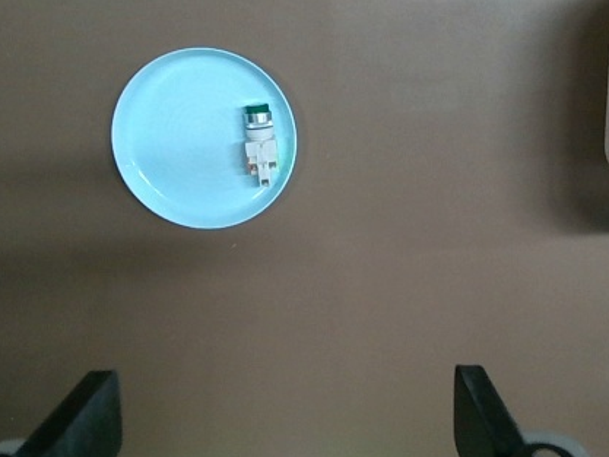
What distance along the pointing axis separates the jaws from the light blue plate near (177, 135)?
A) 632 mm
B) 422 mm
B
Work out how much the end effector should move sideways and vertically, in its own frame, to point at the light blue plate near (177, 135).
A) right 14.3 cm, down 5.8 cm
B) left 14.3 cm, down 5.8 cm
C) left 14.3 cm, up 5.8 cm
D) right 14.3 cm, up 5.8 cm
C
